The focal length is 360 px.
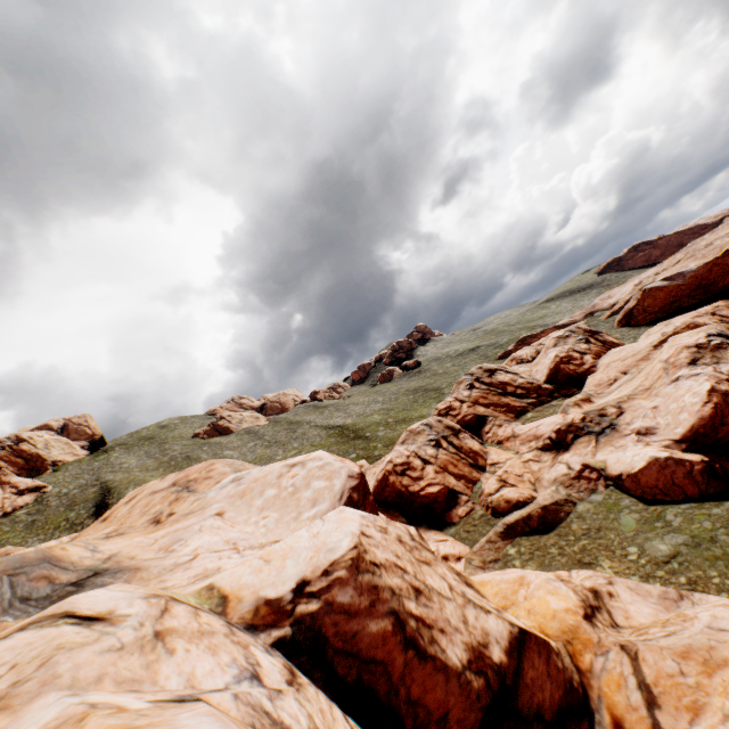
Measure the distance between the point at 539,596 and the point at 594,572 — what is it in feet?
15.1

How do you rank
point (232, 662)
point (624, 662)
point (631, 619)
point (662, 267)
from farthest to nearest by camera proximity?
point (662, 267) → point (631, 619) → point (624, 662) → point (232, 662)

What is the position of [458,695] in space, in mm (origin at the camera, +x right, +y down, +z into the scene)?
(2298, 8092, 8914)

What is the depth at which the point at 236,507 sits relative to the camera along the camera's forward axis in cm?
1784

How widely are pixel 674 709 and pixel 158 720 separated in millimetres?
15968

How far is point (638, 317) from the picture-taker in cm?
6022

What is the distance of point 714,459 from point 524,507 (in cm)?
1314

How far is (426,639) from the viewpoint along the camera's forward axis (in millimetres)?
9344

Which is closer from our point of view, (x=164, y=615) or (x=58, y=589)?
(x=164, y=615)

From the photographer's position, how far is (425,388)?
78812 millimetres

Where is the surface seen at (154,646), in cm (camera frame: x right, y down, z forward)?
(-369, 495, 640)

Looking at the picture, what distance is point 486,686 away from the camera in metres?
9.30

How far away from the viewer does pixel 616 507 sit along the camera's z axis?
26.5m

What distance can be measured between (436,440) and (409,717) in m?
32.3

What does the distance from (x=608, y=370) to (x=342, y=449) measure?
40.4 meters

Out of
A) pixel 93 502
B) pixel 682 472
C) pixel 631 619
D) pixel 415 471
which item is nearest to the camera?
pixel 631 619

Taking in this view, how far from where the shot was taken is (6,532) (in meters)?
59.9

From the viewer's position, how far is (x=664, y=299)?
187ft

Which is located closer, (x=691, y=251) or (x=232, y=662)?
(x=232, y=662)

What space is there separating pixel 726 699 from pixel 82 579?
69.4 feet

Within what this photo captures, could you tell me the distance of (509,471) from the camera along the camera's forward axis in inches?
1380

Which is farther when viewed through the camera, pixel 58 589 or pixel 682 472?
pixel 682 472

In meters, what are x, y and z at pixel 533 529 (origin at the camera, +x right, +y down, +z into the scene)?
(13.10, 12.74, 28.22)
